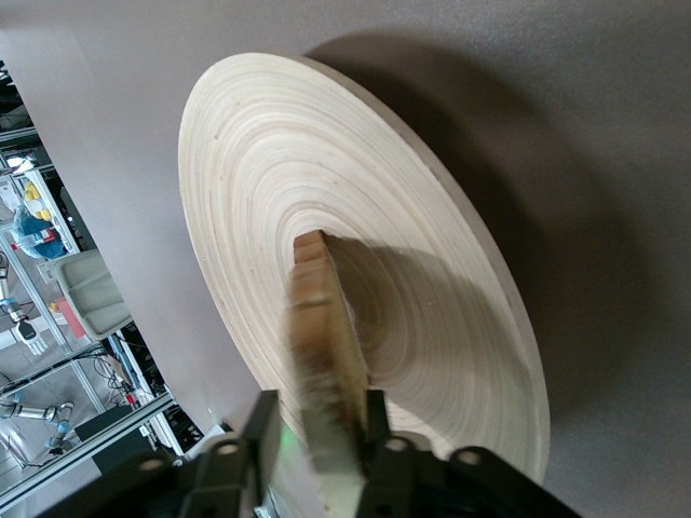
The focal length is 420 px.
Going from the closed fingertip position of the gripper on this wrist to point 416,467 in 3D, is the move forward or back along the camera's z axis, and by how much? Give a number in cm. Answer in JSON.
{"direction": "back", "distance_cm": 5.6}

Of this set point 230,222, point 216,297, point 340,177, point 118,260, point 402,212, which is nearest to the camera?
point 402,212

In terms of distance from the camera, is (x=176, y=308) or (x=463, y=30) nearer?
(x=463, y=30)

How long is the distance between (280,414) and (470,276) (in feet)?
0.293

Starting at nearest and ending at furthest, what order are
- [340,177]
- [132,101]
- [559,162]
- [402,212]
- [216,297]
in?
[559,162] → [402,212] → [340,177] → [216,297] → [132,101]

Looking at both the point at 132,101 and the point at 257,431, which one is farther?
the point at 132,101

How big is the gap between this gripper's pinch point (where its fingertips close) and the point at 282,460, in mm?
548

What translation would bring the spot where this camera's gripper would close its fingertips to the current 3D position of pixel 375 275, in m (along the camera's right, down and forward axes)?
(0.026, -0.051, 0.071)

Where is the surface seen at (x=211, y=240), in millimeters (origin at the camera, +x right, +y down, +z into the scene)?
(-111, -17, 337)

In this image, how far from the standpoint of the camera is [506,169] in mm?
168

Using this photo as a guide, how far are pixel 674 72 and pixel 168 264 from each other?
0.645 metres

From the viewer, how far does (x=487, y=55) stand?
15.5cm

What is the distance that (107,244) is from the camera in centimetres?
103.1

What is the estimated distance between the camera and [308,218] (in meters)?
0.260

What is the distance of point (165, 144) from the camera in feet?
1.439

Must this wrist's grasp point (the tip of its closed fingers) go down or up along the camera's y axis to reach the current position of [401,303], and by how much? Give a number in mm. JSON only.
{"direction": "up", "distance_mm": 37}

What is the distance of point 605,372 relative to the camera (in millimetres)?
172

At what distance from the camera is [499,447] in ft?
0.597

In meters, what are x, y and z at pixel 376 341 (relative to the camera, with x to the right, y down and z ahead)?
(0.018, 0.050, 0.261)

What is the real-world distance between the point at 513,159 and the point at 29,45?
922mm

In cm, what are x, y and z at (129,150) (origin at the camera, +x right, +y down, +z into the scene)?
(-28.9, -14.5, 54.7)

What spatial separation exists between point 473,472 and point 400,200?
110 millimetres

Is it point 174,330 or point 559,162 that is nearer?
point 559,162

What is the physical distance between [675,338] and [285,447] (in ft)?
1.808

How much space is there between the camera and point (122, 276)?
41.49 inches

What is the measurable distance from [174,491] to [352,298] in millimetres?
168

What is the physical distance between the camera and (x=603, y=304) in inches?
6.32
